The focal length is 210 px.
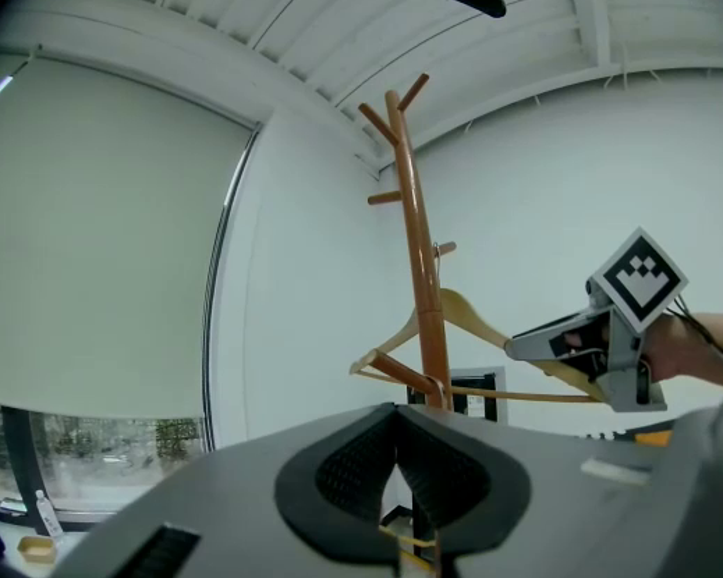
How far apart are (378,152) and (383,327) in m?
1.511

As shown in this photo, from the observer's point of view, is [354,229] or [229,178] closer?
[229,178]

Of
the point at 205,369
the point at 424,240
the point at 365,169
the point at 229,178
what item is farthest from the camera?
the point at 365,169

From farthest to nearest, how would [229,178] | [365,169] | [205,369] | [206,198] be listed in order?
[365,169] → [229,178] → [206,198] → [205,369]

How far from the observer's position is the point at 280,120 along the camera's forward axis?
3.589ft

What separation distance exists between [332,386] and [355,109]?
1.950 metres

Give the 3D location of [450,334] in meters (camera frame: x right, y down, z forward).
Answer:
(0.540, 0.280, 1.185)

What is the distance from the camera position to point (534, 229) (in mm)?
923

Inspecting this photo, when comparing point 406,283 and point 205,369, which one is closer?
point 205,369

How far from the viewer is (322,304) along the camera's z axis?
107.7cm

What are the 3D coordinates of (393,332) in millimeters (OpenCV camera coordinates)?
(226, 308, 1459)

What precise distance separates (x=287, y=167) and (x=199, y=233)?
0.575 meters

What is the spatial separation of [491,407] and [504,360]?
426mm

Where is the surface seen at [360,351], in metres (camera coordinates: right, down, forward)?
(-0.012, 0.364, 1.187)

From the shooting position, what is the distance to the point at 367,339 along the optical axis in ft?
4.113

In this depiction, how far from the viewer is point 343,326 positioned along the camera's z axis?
1.142 m

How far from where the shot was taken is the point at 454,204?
4.280 feet

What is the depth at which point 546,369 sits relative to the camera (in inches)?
6.96

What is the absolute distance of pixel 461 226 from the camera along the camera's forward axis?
4.091 feet

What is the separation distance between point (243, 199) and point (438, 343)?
3.294 feet

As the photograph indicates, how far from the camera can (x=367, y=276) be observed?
1.394 m

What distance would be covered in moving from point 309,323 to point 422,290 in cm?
83.2
